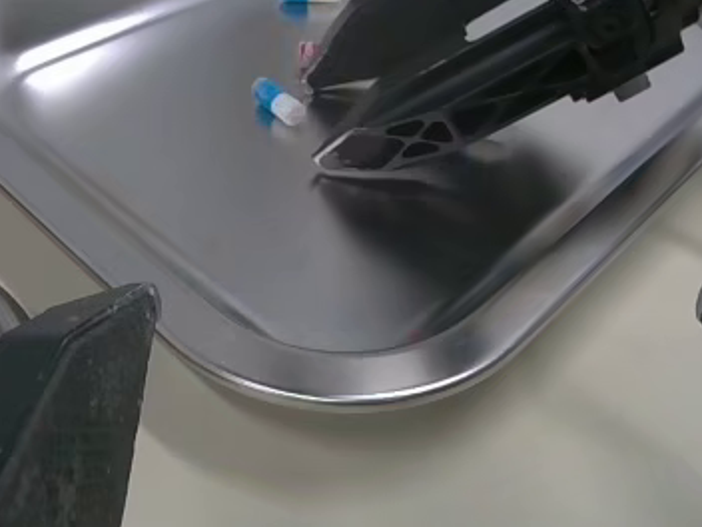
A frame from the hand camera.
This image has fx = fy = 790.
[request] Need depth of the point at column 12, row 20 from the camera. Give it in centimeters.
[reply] 23.3 cm
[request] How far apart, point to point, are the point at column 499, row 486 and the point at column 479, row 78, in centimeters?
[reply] 9.2 cm
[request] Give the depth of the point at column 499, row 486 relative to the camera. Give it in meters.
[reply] 0.149 m
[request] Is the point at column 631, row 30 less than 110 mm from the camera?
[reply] nope
